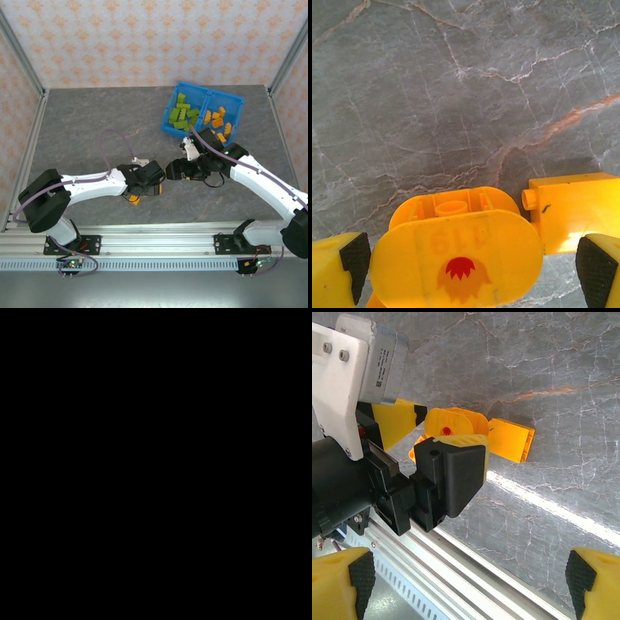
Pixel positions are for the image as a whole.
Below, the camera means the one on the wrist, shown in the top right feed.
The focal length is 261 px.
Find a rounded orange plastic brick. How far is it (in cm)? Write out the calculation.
Pixel: (457, 251)
Edge pixels: (375, 248), (542, 248)
Apparent span = 542 - 375 = 167 px
Actual span: about 5.7 cm
Depth = focal length * actual span / apparent span = 261 * 5.7 / 167 = 8.9 cm
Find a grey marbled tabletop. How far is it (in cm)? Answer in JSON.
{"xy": [461, 89], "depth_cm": 12.0}
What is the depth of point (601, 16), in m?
0.12
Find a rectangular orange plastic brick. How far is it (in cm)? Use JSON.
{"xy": [580, 212], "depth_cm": 11.3}
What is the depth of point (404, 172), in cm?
12.2
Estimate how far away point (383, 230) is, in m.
0.12
